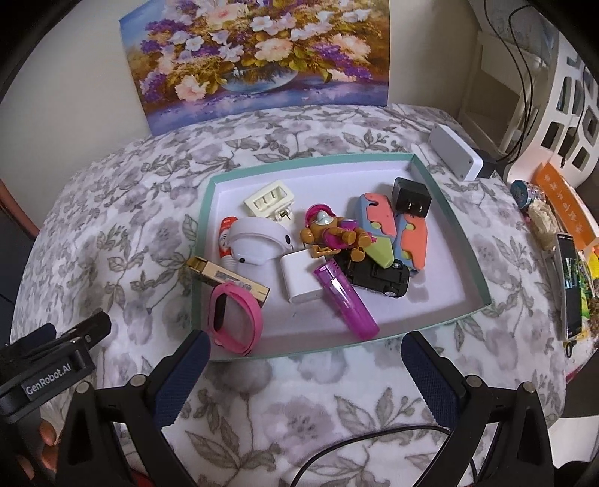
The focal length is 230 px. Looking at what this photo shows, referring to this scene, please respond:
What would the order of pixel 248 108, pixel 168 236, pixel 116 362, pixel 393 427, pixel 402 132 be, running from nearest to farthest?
pixel 393 427, pixel 116 362, pixel 168 236, pixel 402 132, pixel 248 108

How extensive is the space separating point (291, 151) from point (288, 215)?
14.7 centimetres

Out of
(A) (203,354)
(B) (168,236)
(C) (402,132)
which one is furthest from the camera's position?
(C) (402,132)

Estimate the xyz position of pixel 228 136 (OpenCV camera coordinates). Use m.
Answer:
(-0.145, -0.245, 0.379)

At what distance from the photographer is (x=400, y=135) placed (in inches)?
13.81

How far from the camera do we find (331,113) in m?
0.40

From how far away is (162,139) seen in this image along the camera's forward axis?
1.408 ft

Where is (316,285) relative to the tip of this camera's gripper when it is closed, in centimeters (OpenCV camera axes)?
(1.0, -1.8, 7.0)

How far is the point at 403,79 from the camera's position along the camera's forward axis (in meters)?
0.40

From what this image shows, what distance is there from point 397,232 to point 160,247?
29.8 cm

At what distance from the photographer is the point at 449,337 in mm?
193

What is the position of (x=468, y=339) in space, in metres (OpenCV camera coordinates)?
(0.174, 0.080, 0.188)

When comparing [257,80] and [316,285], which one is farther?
[257,80]

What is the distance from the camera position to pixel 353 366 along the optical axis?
191mm

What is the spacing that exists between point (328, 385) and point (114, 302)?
0.961 ft

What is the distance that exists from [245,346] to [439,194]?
11.23 inches

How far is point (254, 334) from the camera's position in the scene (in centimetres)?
18.2

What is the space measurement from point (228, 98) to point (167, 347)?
1.645ft

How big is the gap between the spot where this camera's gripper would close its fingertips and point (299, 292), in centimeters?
7.0

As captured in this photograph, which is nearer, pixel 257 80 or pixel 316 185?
pixel 316 185

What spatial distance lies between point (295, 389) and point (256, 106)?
0.53 meters

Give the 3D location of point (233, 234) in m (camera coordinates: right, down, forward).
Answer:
(-0.066, -0.027, 0.209)

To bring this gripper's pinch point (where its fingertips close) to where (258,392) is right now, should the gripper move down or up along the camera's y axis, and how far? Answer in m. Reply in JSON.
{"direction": "down", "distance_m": 0.081}

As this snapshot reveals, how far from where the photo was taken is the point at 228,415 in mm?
174

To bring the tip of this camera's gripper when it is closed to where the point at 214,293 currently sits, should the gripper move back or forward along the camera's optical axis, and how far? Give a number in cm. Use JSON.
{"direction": "forward", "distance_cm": 5.6}

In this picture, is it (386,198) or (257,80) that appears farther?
(257,80)

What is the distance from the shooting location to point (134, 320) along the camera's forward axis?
224 mm
